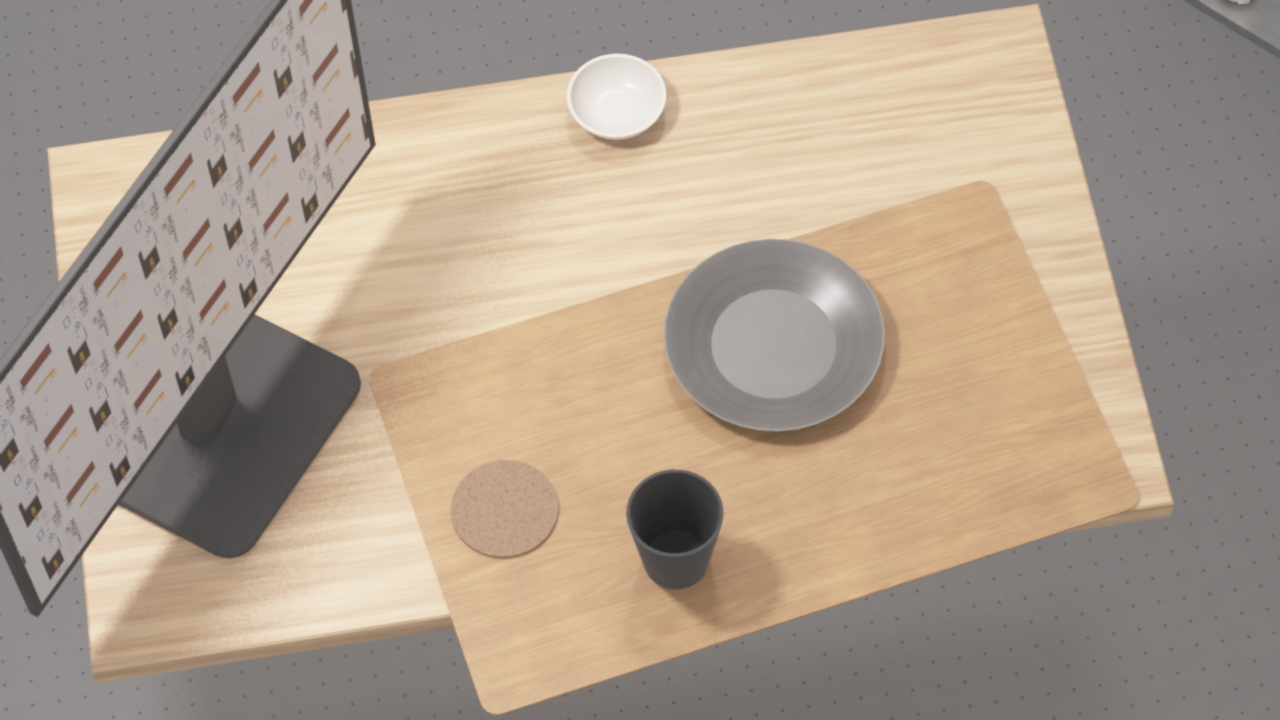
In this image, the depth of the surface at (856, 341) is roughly 9.5 feet.
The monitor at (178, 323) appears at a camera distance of 8.8 feet.
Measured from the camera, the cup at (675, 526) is 9.2 feet away.
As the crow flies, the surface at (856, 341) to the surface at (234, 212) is 1.9 feet.
